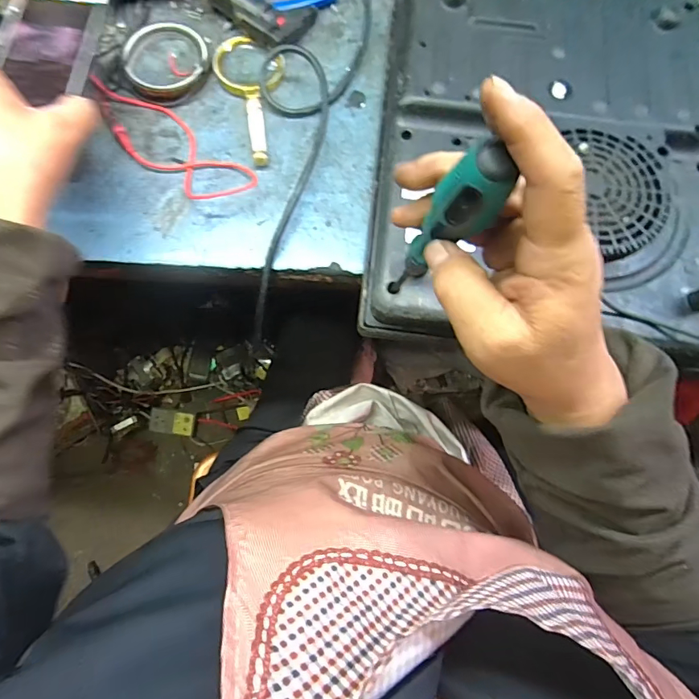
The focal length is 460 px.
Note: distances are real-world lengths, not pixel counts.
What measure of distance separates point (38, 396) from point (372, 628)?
263 mm

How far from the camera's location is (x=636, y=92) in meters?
0.416

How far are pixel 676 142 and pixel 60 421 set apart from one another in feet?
3.803

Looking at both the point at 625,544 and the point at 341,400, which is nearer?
the point at 625,544

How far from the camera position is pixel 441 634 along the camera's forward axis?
207 millimetres

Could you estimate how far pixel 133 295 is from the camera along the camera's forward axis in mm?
1126

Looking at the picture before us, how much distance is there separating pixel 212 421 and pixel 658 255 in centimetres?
100.6

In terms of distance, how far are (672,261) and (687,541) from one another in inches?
8.59

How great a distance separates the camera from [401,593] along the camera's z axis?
247 millimetres

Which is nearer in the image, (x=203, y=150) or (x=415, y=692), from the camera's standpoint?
(x=415, y=692)

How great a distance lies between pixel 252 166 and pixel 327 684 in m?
0.403

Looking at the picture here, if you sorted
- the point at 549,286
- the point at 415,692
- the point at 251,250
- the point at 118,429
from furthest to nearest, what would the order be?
the point at 118,429
the point at 251,250
the point at 549,286
the point at 415,692

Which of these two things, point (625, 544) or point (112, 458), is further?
point (112, 458)

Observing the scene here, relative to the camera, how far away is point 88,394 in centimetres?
100.5

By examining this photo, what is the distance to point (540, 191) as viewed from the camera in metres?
0.192

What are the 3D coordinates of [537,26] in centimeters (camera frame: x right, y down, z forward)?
(17.0, -29.7, 42.7)

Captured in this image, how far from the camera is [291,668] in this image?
7.37 inches

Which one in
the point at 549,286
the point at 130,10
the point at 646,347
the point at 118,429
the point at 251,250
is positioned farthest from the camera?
the point at 118,429

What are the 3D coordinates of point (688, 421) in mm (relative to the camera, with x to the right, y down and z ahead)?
(825, 173, 1206)

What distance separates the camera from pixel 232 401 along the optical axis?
1.169m

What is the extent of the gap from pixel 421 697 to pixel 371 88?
488mm

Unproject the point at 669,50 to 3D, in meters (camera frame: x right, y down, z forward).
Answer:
(0.281, -0.267, 0.424)

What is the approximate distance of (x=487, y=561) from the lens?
29.1 cm
